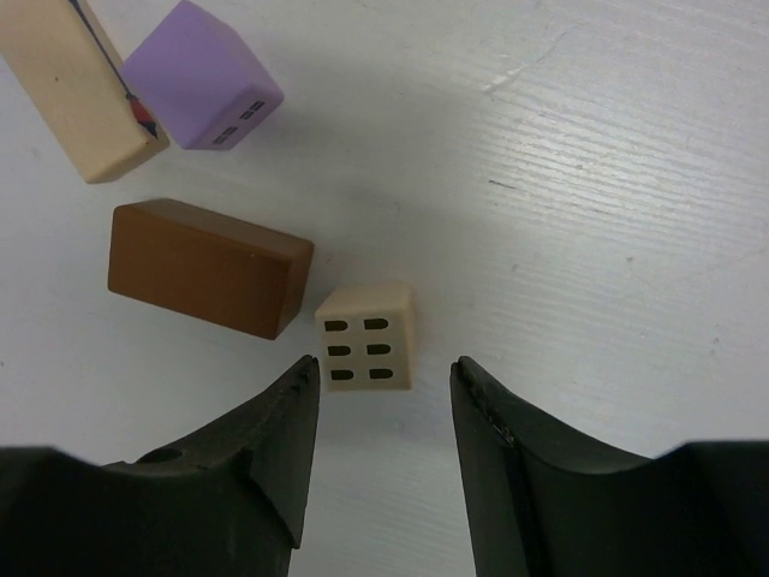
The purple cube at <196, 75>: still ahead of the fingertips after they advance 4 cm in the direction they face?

yep

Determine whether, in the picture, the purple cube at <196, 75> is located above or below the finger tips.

above

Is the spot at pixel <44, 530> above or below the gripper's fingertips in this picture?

below

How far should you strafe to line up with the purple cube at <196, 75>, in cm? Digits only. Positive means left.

5.3

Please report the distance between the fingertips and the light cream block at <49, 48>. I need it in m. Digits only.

0.148

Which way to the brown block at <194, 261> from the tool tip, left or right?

left

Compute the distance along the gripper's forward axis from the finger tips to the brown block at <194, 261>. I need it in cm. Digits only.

2.6

